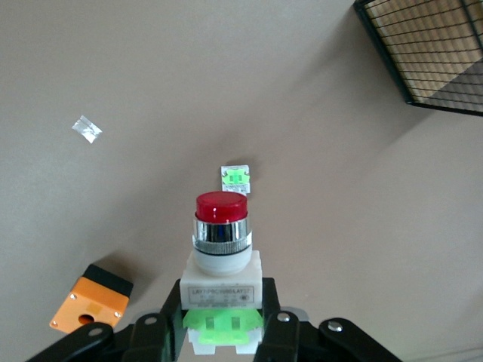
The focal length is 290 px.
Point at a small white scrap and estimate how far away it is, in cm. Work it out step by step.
Location: (87, 130)
Opposite edges: (77, 121), (96, 137)
Size in the image = √((96 − 77)² + (137 − 121)²) = 25 px
True size ≈ 3.1 cm
Distance = focal length × true size / size in the image = 290 × 3.1 / 25 = 36.0 cm
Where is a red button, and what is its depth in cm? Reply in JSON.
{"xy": [221, 234], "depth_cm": 13.0}
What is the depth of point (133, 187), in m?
0.41
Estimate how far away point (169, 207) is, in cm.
42.8
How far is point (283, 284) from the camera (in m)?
0.50
